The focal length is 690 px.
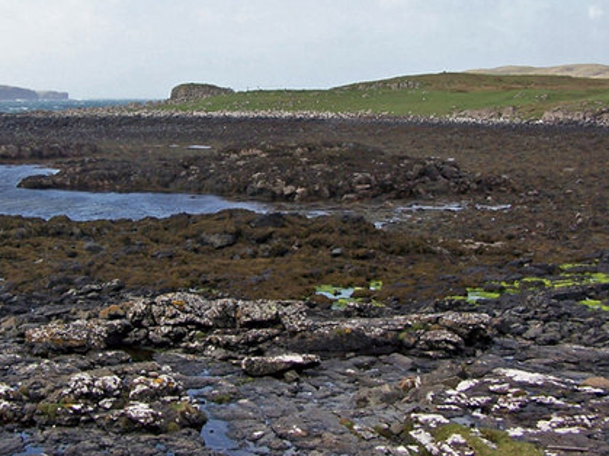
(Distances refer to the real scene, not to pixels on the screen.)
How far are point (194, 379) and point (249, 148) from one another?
119 feet

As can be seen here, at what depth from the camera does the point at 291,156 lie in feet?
144

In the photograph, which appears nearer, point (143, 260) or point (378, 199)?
point (143, 260)

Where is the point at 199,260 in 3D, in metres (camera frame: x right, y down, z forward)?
(-3.26, 1.01, 21.51)

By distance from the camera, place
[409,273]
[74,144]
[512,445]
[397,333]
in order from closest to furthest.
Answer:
[512,445] < [397,333] < [409,273] < [74,144]

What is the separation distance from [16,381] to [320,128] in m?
63.8

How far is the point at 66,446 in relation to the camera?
10.4m

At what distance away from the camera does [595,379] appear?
12.4 metres

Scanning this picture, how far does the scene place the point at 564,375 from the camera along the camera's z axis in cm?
1268

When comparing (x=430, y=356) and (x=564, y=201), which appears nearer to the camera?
(x=430, y=356)

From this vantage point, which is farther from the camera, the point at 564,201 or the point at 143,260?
the point at 564,201

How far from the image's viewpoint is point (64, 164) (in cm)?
4699

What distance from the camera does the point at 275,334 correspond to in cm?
1492

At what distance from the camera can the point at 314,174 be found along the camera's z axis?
3760 centimetres

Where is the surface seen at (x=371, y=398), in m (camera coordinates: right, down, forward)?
(1.13, 2.92, 12.18)

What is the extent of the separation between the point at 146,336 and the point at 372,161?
2725cm

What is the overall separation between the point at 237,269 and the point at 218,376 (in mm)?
7399

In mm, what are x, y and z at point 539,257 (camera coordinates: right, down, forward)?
(7260, 897, 21950)

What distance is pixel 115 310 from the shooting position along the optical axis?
612 inches

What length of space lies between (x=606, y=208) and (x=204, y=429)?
2313cm

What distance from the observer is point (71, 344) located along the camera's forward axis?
558 inches

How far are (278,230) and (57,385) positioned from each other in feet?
43.6

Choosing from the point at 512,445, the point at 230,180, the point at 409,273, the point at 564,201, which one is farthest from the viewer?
the point at 230,180
